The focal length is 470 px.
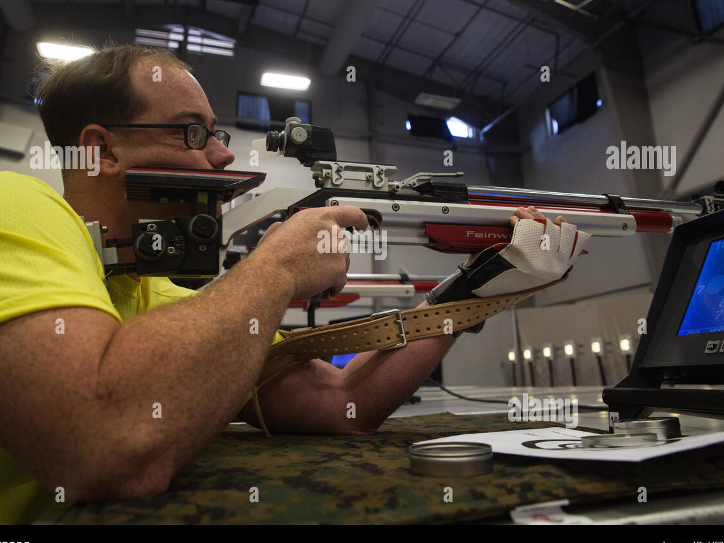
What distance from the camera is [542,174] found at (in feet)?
26.2

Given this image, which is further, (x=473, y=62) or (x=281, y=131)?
(x=473, y=62)

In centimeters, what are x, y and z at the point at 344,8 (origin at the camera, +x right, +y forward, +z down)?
(-23, 624, -349)

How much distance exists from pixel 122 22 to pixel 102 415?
25.8ft

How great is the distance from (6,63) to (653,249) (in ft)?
28.3

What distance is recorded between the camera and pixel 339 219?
881mm

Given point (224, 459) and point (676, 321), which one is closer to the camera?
point (224, 459)

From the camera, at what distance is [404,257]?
7.50 metres

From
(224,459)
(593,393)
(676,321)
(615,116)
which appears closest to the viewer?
(224,459)

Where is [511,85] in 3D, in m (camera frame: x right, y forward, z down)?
(2.50, 7.95, -3.12)

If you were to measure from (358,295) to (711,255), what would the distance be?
192cm

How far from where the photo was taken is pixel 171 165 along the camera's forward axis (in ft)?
3.13

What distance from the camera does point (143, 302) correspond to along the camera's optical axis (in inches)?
39.4

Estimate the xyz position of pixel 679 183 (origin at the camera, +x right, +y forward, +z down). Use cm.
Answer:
(381, 572, -105)

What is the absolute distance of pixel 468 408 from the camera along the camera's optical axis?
1665mm

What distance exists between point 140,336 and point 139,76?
745mm

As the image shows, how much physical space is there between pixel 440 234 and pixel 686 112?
6080mm

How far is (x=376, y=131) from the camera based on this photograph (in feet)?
25.7

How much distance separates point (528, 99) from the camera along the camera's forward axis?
819 cm

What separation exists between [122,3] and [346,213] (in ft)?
24.7

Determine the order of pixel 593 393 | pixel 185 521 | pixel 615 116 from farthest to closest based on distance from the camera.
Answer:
pixel 615 116 > pixel 593 393 > pixel 185 521

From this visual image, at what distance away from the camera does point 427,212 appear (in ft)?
3.80

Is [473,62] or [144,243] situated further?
[473,62]
